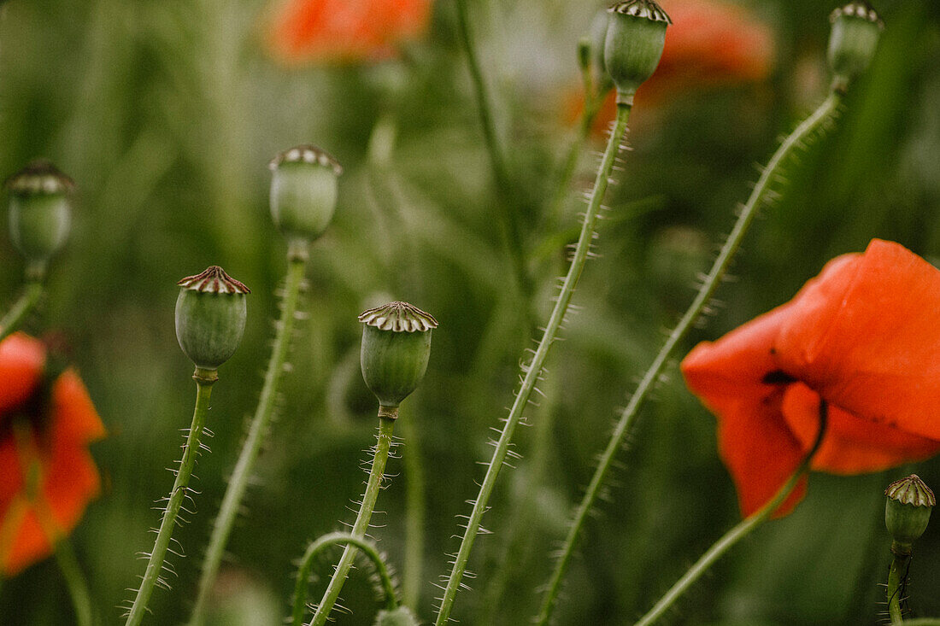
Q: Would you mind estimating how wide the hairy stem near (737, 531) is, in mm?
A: 2 mm
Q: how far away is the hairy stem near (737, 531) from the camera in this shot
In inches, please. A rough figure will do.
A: 8 in
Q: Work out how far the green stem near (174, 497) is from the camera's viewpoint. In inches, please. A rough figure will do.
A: 7 in
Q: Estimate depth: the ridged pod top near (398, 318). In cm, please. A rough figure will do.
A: 18 cm
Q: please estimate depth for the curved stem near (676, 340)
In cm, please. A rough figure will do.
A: 20 cm
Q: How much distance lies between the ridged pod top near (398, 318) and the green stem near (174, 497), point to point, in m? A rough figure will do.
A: 0.04 m
